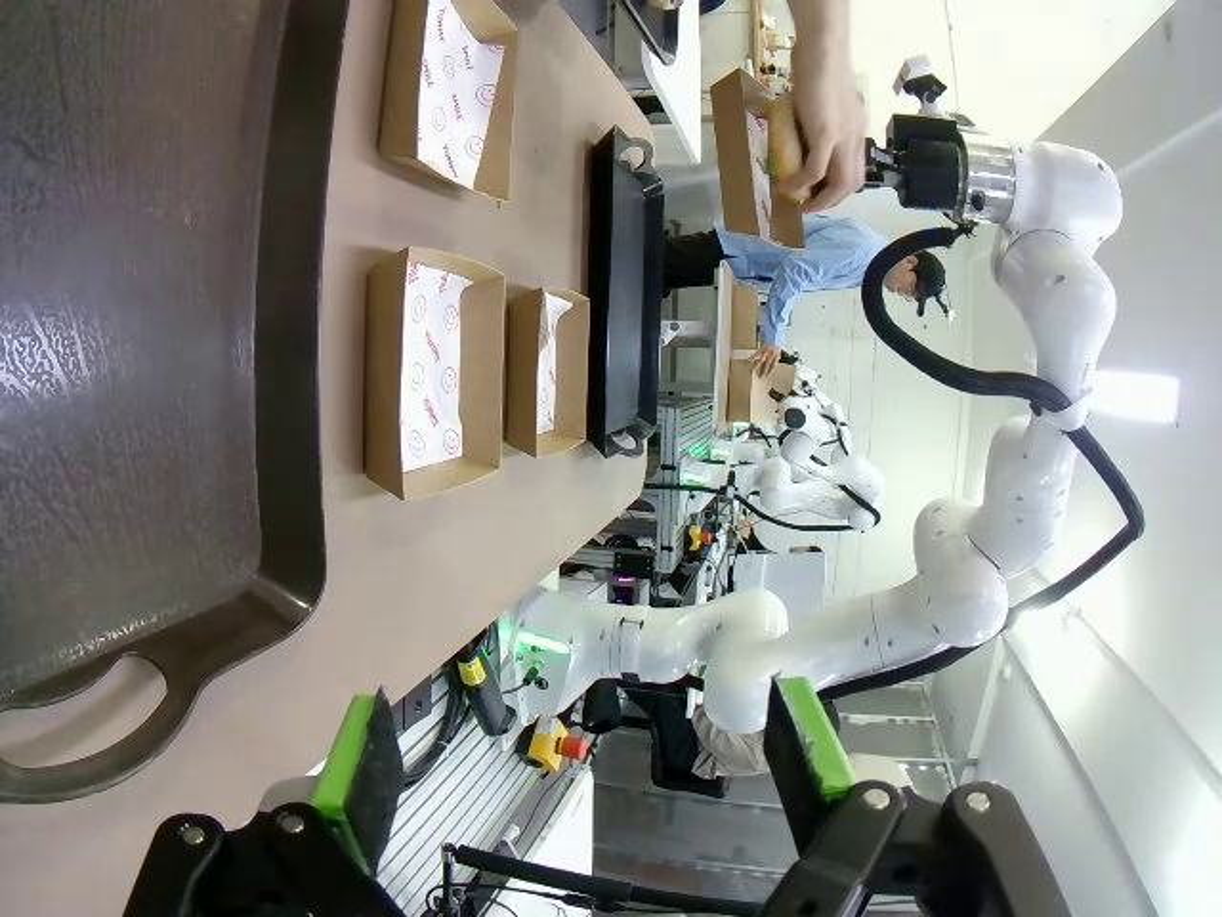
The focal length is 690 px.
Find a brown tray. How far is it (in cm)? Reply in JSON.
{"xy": [167, 128], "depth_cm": 22.0}
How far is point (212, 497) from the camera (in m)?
0.27
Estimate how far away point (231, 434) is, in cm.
28.2
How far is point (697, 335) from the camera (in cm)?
276.1
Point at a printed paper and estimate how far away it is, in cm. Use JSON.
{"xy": [430, 428], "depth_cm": 45.6}
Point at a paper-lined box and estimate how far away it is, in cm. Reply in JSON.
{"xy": [545, 316], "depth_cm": 58.9}
